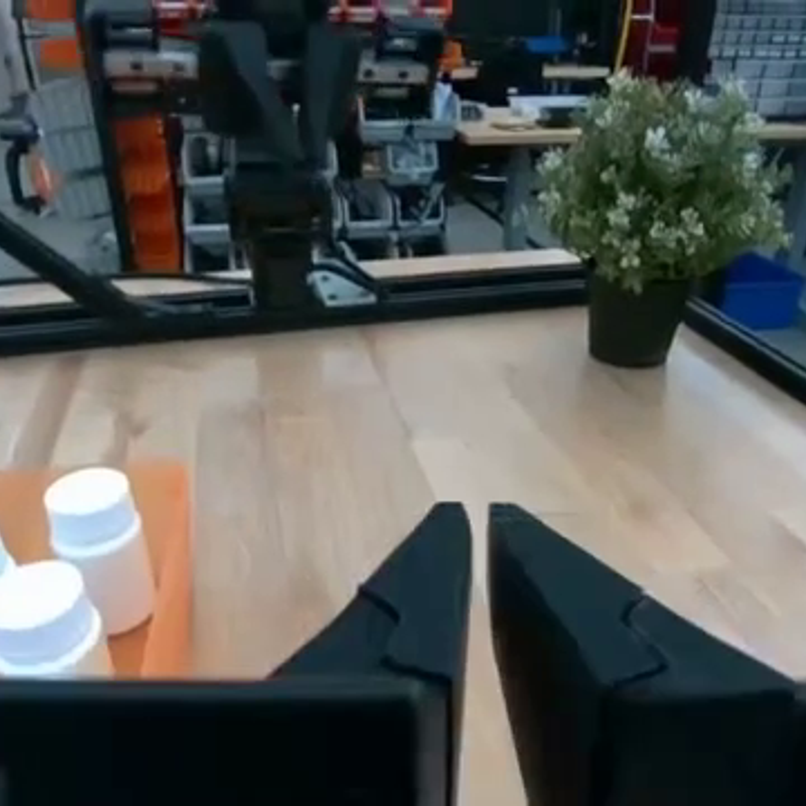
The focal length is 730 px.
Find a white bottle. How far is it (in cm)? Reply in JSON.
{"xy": [97, 536], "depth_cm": 32.1}
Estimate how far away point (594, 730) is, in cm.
6.5
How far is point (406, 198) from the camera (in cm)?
268.0
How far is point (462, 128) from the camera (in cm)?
252.1
